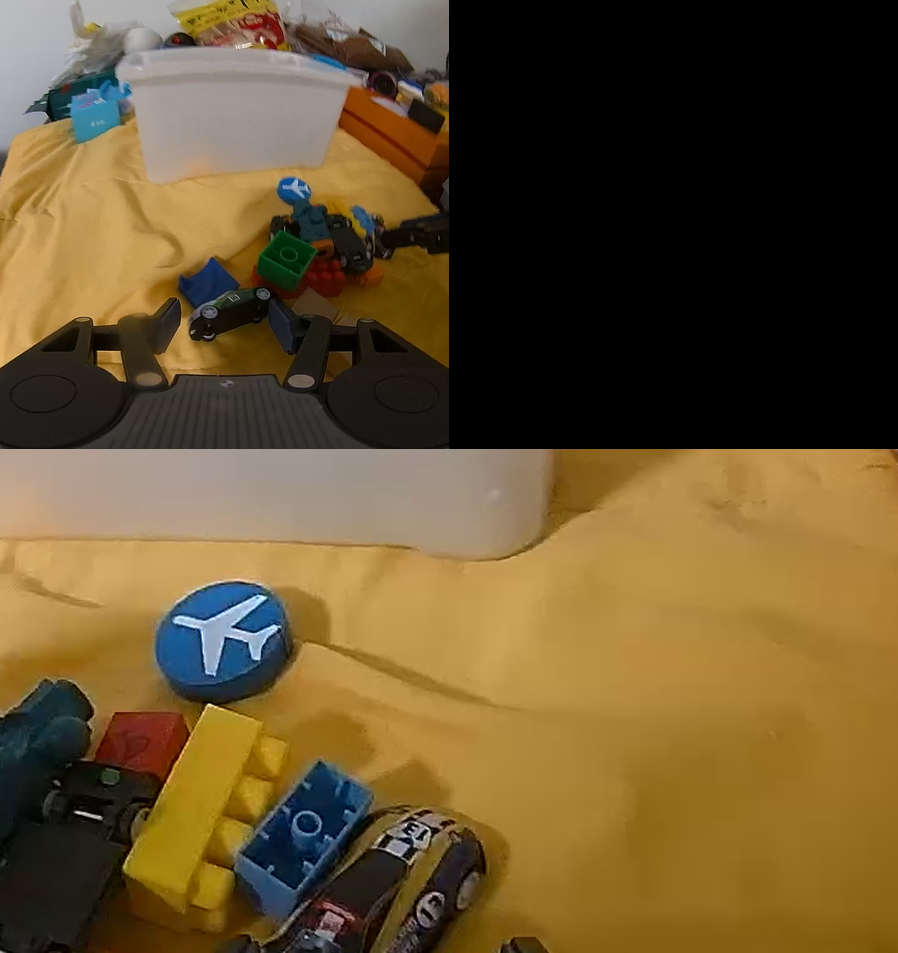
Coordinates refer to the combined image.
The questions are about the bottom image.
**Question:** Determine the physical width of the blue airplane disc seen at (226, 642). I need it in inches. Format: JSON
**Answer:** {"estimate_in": 1.6}

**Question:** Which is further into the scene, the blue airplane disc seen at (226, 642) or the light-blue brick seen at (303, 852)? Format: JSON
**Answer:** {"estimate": "blue airplane disc"}

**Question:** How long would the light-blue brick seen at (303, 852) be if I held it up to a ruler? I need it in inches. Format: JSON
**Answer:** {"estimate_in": 1.4}

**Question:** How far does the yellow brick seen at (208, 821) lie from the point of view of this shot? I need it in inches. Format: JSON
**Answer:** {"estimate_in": 7.8}

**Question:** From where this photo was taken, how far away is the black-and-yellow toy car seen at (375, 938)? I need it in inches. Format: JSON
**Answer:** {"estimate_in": 7.2}

